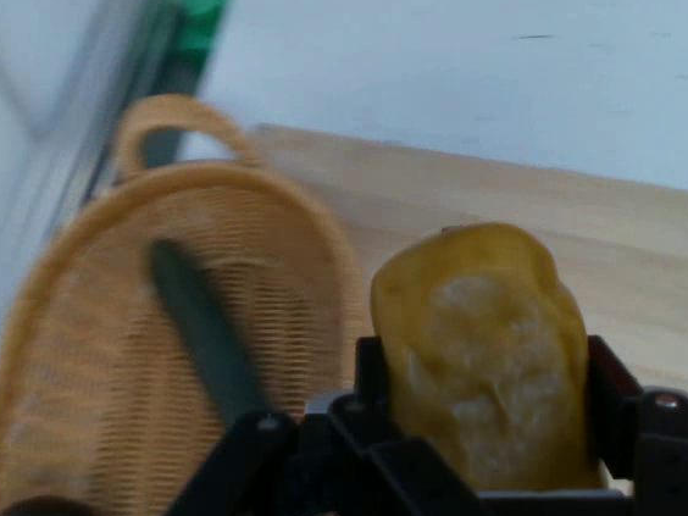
Question: Which of the potato near (x=483, y=350) or the cucumber near (x=201, y=334) is the shorter distance from the camera?
Answer: potato

Question: Estimate the distance between the camera and the spot at (x=54, y=161). I need it in m. Round it. Just the number.
Answer: 0.70

Question: I'd like the distance from the camera to the spot at (x=611, y=44). I need it in m. Round it. Just the number.
Answer: 0.52

Question: Depth reading at the basket near (x=81, y=309)? I need it in m. Round it. Just the number.
Answer: 0.55

Question: The spot at (x=506, y=56): less than 0.71 m from camera? (yes/no)
Answer: yes

Question: What is the distance between the camera and the spot at (x=5, y=143)? I need it in m. Round it. Just the number.
Answer: 0.68

Question: How far away from the viewer does the spot at (x=554, y=231) sit? I need it in m. Round it. Just the number.
Answer: 0.47

Question: The spot at (x=140, y=414) is how far from the camera? I need it in m. Round it. Just the number.
Answer: 0.52

